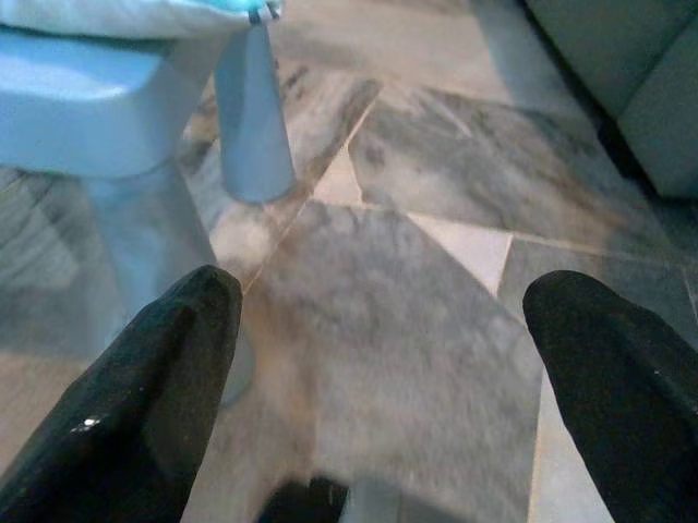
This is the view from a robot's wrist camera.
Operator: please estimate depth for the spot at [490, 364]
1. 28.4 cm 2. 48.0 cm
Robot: 2
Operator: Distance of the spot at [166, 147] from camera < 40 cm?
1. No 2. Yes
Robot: 2
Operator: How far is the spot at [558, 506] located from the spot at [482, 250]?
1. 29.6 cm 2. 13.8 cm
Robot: 1
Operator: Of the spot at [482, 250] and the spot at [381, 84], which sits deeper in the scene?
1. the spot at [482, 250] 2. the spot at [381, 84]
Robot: 2
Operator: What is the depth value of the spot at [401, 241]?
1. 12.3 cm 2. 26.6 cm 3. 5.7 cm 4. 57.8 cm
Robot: 4
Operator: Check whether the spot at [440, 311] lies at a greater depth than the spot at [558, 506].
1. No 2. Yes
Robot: 2
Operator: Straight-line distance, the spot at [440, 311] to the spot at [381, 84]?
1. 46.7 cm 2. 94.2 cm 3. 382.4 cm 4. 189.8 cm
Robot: 1
